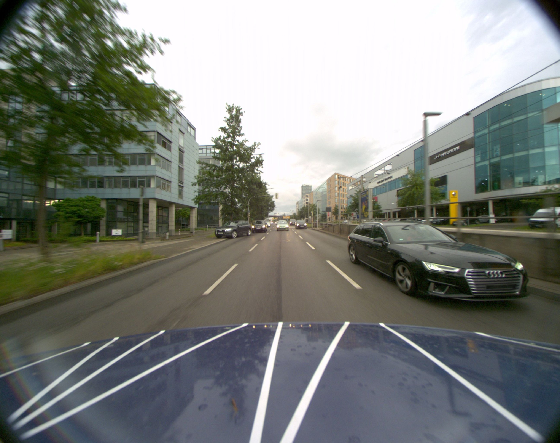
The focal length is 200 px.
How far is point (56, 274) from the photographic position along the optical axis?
190 inches

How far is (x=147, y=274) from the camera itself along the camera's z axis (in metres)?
6.41

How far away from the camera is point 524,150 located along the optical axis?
30.2 meters

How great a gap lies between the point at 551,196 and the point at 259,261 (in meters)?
28.8

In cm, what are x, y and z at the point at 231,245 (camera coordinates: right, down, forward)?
(-336, 151, 1344)

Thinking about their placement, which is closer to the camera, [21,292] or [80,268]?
[21,292]

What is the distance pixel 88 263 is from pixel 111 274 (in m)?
0.63

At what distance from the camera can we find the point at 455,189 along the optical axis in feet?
132

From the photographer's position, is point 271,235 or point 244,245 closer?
point 244,245

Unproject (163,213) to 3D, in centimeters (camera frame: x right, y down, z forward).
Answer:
(-2447, -217, 4086)

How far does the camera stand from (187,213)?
4727 centimetres

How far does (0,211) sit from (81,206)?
8.36m

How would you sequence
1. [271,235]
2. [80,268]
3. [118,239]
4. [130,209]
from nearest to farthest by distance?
[80,268] < [271,235] < [118,239] < [130,209]

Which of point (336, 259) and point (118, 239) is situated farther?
point (118, 239)

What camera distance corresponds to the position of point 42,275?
468 centimetres

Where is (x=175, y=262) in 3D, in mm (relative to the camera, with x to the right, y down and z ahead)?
(-4450, 1633, 8328)

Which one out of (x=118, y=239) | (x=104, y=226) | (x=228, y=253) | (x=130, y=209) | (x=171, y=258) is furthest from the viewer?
(x=130, y=209)

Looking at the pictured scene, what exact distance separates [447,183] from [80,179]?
182 feet

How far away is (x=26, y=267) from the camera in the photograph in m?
5.03

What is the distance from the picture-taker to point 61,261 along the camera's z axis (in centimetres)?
552

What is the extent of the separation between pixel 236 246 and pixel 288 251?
408cm

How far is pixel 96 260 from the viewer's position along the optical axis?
20.8 feet

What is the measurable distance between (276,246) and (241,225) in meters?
7.23
